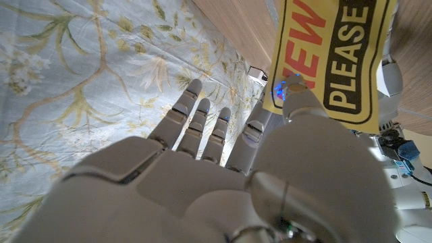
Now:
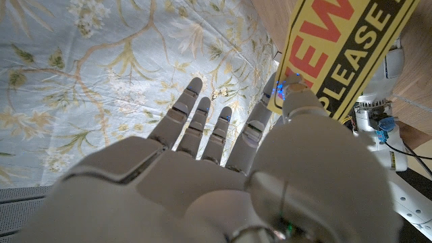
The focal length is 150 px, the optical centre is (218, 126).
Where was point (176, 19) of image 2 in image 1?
[133, 56]
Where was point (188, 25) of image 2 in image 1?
[148, 61]
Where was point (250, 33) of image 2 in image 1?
[218, 55]
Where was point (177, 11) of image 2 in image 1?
[133, 48]
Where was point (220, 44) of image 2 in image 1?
[188, 73]
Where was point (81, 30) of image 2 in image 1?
[13, 88]
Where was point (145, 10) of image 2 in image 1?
[94, 53]
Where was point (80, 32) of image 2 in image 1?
[13, 90]
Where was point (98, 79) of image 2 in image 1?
[46, 137]
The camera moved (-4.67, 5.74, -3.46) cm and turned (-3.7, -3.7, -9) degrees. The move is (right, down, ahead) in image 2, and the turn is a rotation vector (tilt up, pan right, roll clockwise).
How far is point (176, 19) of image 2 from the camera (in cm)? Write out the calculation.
Same point in image 1: (133, 56)
Lens distortion: small, but non-square pixels can throw off triangulation
Estimated depth ≈ 42.9 cm
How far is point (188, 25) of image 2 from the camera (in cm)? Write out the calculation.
Same point in image 1: (148, 61)
Lens distortion: small, but non-square pixels can throw off triangulation
Estimated depth ≈ 45.3 cm
